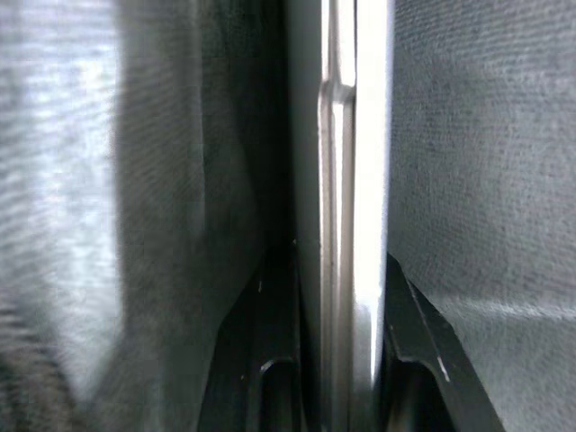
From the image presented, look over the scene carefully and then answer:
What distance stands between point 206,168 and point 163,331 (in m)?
0.04

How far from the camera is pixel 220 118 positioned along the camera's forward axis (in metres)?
0.08

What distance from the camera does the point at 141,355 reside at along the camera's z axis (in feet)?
0.23

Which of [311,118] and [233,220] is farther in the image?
[233,220]

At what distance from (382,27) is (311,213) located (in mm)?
31

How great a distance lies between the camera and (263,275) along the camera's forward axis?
2.77 inches

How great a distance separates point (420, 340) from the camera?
60 mm

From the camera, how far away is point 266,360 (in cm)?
5.7

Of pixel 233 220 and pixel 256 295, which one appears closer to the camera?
pixel 256 295

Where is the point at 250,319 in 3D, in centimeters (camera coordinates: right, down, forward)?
(-0.7, 1.9, 6.4)

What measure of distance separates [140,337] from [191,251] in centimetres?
2.0

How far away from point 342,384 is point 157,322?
0.126ft

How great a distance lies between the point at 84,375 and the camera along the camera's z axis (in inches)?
2.43

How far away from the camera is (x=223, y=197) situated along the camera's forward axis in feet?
0.28

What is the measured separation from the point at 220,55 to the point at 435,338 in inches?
2.77

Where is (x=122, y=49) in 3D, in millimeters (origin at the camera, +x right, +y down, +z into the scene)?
(-27, -27, 58)

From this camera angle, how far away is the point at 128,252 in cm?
6.5

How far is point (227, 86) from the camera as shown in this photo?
0.264 ft

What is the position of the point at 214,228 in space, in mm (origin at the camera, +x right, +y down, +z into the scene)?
(-18, 3, 85)

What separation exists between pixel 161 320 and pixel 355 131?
53 mm

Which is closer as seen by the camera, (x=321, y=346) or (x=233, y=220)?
(x=321, y=346)
